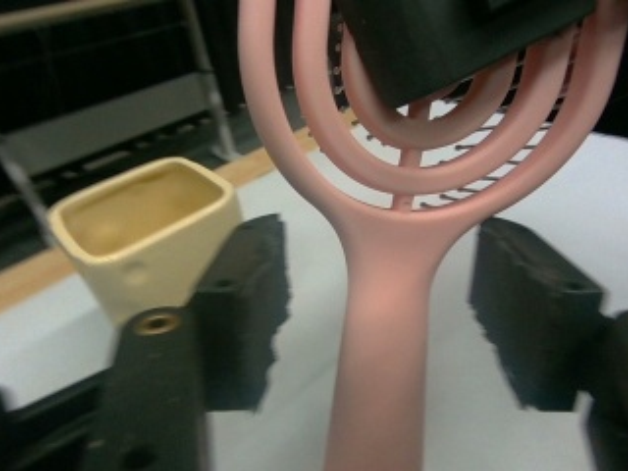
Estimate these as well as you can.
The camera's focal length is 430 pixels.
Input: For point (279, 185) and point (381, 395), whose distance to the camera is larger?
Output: point (279, 185)
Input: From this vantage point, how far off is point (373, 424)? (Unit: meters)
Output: 0.112
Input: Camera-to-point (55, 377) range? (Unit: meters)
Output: 0.289
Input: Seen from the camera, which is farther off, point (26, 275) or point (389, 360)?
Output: point (26, 275)
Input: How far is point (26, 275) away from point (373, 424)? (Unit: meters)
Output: 0.419
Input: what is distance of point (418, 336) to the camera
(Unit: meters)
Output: 0.096
